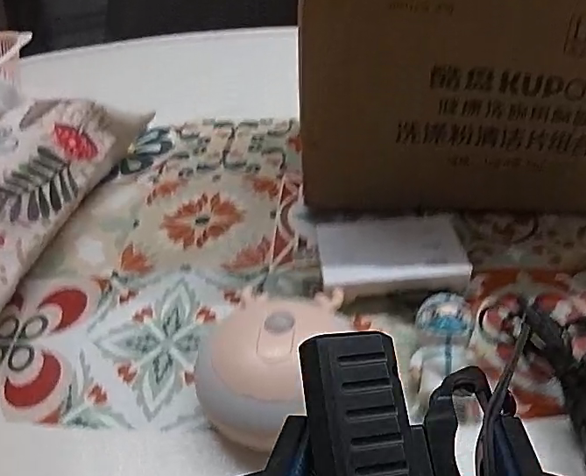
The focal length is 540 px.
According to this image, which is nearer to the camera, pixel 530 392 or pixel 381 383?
pixel 381 383

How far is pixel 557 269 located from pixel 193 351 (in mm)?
200

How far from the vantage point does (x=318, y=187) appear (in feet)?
1.015

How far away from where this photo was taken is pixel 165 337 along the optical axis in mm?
254

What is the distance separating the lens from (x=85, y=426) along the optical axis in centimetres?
21.6

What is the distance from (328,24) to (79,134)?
18.7cm

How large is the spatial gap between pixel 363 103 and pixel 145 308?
0.153 meters

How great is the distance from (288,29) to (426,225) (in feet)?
1.534

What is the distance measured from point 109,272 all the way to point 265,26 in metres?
0.528

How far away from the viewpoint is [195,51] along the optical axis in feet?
2.017

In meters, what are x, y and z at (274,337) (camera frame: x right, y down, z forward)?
(-0.008, 0.038, 0.206)

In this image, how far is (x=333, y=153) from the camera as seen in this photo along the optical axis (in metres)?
0.294

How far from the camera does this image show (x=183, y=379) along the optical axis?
0.234 metres

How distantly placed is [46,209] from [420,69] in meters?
0.224

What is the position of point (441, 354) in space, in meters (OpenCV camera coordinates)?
(0.061, 0.048, 0.211)

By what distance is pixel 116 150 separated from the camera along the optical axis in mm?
384

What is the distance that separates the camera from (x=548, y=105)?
0.264 m

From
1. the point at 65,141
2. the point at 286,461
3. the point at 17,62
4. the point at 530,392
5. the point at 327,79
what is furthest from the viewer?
the point at 17,62

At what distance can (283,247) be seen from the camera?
0.993ft

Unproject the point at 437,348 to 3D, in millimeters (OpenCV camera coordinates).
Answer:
(60, 46, 215)

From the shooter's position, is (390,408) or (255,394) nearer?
(390,408)

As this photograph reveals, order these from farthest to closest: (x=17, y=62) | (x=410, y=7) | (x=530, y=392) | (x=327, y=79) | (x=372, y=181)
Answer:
(x=17, y=62) > (x=372, y=181) > (x=327, y=79) > (x=410, y=7) > (x=530, y=392)

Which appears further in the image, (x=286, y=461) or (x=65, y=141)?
(x=65, y=141)
